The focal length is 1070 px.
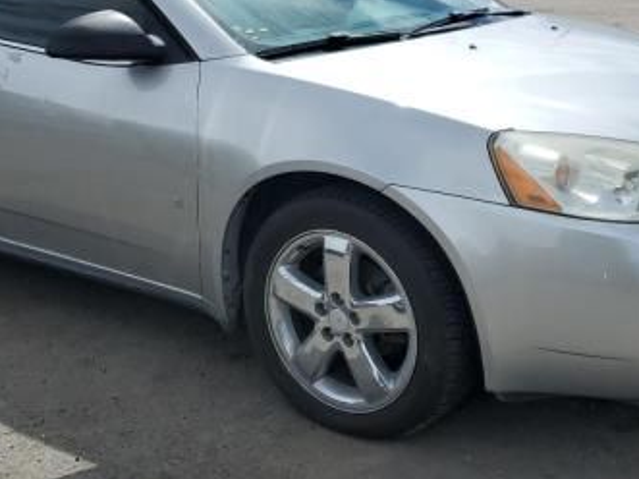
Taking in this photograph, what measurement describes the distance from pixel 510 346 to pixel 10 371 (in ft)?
6.04

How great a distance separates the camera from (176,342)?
387cm

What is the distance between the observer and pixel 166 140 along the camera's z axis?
3.23m

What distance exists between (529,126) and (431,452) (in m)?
0.95

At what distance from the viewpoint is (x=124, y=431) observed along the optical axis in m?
3.25

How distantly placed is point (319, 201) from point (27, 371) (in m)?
1.36

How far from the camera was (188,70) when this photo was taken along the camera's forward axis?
3217 millimetres

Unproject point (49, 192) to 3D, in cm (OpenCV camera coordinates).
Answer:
(-92, -16, 363)

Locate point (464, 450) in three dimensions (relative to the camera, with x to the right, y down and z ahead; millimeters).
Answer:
(404, 589, 3007)

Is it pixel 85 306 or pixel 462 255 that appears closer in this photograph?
pixel 462 255

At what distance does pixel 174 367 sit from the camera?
3668 millimetres

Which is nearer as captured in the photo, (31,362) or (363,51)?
(363,51)

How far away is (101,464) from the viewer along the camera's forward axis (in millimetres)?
3062

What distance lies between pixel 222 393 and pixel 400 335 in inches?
30.1

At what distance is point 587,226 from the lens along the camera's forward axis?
258 centimetres

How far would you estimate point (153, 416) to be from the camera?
3338 mm

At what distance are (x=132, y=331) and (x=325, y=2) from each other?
1.41 meters

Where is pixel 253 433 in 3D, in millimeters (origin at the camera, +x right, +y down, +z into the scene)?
(-194, 572, 3183)

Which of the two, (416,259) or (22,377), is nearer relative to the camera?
(416,259)

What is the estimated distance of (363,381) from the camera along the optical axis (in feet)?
9.93

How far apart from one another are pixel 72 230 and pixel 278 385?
94 centimetres

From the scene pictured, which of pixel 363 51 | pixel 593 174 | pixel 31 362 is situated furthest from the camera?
pixel 31 362

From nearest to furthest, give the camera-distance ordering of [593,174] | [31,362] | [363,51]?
1. [593,174]
2. [363,51]
3. [31,362]
